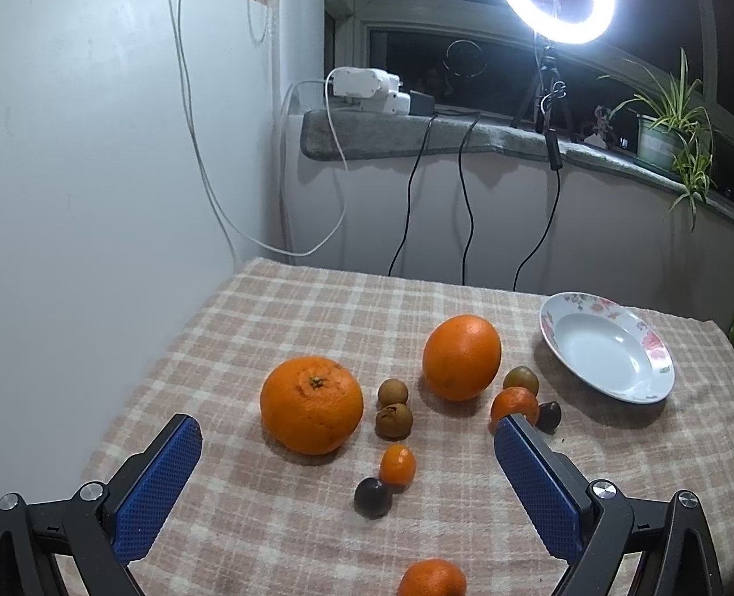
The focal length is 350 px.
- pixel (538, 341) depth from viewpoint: 35.0 centimetres
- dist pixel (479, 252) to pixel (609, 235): 26.7 centimetres
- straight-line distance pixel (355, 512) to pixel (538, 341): 26.8 centimetres
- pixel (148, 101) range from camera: 23.0 centimetres
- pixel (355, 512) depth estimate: 19.3 centimetres
